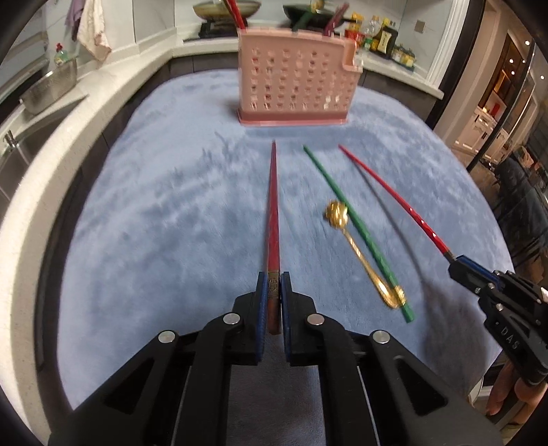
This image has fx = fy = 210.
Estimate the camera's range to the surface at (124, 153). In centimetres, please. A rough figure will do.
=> 24 centimetres
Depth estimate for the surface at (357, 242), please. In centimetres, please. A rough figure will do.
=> 20 centimetres
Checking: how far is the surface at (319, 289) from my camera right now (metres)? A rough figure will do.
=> 0.17 metres
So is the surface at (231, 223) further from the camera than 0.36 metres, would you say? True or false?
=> false
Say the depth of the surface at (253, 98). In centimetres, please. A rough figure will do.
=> 26 centimetres
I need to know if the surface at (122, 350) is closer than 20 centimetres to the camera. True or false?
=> true
